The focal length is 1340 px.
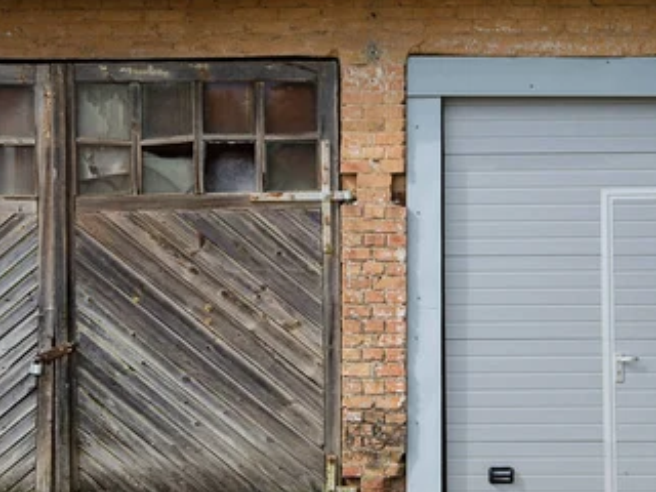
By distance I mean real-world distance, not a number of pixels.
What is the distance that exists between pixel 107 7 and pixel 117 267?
1.65 m

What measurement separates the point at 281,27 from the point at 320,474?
282 centimetres

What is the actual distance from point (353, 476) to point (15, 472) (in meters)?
2.16

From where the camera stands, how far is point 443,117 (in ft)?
27.8

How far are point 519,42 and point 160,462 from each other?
3473 millimetres

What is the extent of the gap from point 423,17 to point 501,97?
70cm

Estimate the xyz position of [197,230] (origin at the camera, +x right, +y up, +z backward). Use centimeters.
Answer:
(-82, 10, -850)

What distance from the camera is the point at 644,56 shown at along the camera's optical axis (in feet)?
27.2

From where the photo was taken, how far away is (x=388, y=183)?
838 centimetres

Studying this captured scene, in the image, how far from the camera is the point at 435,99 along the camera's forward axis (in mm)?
8376

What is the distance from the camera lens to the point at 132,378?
8561mm

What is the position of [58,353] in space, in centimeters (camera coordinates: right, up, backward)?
(-170, -68, -853)

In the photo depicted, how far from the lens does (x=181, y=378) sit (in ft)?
28.0

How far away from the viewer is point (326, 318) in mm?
8434

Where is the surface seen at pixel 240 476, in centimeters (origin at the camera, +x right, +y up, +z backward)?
(-55, -145, -847)

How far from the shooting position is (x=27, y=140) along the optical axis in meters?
8.65

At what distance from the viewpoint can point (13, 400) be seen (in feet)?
28.2

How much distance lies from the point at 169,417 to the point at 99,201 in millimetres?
1435
